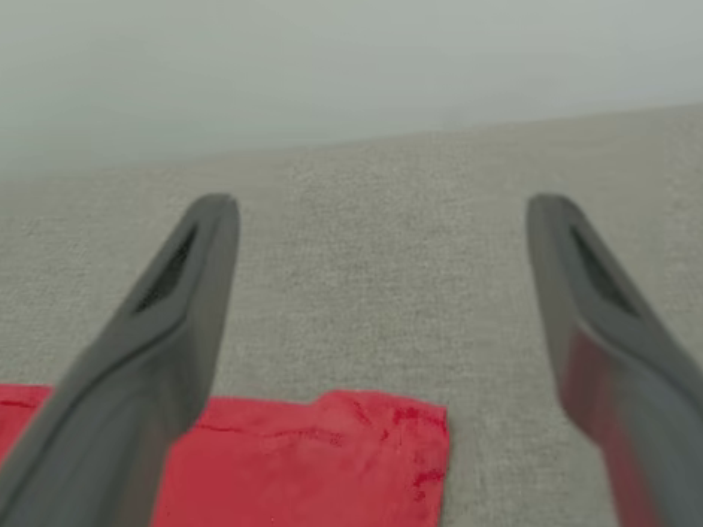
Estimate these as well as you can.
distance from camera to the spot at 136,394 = 3 in
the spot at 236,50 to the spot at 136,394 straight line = 21 in
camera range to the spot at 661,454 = 3 in
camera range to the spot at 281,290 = 13 in
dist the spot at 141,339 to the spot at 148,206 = 14 in
